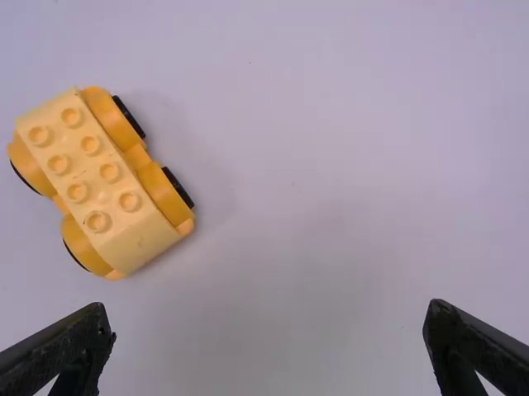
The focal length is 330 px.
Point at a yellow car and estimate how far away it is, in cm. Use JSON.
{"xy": [99, 181], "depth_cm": 14.3}
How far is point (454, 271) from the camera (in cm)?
19.6
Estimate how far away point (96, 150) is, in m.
0.142
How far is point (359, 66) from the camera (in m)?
0.210
